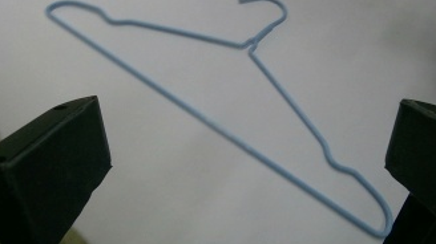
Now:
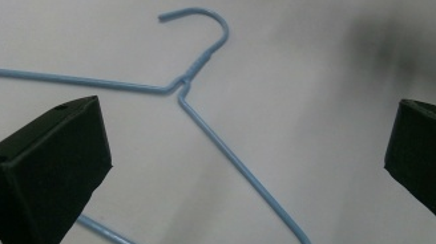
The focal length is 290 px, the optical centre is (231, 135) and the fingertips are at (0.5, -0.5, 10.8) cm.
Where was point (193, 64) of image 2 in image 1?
[260, 31]
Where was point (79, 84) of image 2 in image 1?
[186, 35]
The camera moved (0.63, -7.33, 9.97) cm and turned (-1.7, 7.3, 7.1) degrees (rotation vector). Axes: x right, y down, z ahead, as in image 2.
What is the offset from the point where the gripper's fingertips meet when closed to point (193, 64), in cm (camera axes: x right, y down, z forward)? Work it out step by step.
Same point in image 1: (260, 31)
Lens distortion: small
Corrected for the turn = (260, 31) rotated by (1.7, -7.3, -7.1) degrees = (209, 21)
Shift in y = 21 - 64 = -43 px
Pixels from centre = 21 - 135 = -114 px
Depth = (focal length * move down - pixels from centre * move ahead) / shift = (290 * (-7.33) - (-114) * 9.97) / (-43) = (-2125.7 - (-1136.58)) / (-43) = -989.12 / (-43) = 23.0 cm
Right of the camera = (x - centre x) * depth / focal length = (193 - 231) * 23.0 / 290 = -3.0 cm
Down from the camera = (y - centre y) * depth / focal length = (64 - 135) * 23.0 / 290 = -5.6 cm
Offset = (right, down, depth) - fingertips = (-3.0, -5.6, 23.0) - (0.5, -0.5, 10.8) = (-3.5, -5.1, 12.2) cm
Between the fingers? no
